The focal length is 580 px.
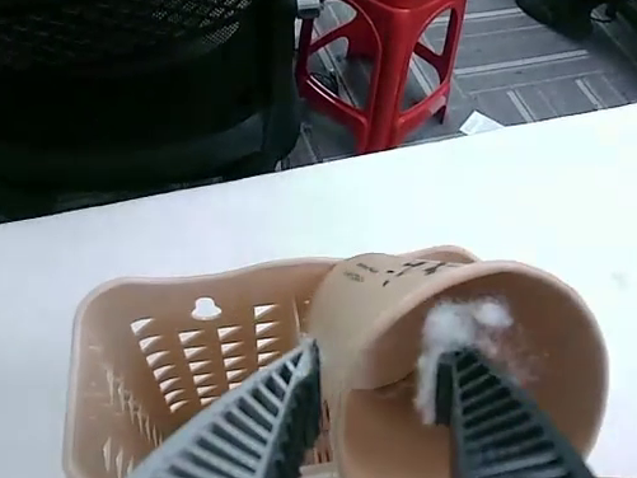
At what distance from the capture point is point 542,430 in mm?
92

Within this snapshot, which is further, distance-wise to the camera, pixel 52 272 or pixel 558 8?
pixel 558 8

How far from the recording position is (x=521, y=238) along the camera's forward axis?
0.423m

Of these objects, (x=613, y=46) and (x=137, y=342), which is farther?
(x=613, y=46)

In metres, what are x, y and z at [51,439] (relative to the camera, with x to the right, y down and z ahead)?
(-0.149, 0.112, 0.331)

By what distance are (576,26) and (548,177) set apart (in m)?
1.380

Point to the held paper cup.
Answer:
[534,333]

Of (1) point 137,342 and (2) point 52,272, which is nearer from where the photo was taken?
(1) point 137,342

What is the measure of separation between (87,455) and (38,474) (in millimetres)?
153

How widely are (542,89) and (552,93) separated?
0.028 metres

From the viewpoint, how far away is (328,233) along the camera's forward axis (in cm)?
40.8

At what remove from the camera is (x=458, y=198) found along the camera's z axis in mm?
435

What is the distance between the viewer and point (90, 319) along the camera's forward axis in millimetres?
226

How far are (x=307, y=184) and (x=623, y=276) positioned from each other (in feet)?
0.786

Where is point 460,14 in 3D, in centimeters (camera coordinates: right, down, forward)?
(29.9, -47.1, 121.0)

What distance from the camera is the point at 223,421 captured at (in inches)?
3.89

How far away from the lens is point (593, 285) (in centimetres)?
40.7

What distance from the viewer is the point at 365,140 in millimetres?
1238
